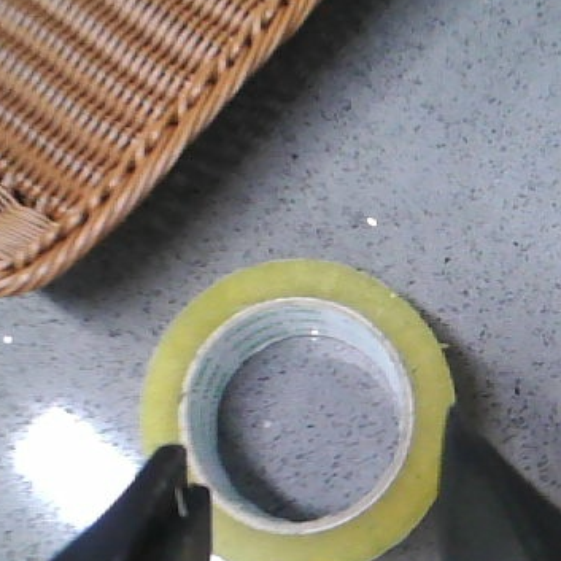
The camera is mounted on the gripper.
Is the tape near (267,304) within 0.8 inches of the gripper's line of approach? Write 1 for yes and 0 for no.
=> 0
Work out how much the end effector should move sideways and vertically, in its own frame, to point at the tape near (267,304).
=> The gripper should go 0.7 inches left and 1.4 inches down.
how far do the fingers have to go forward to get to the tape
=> Around 6.5 inches to go.
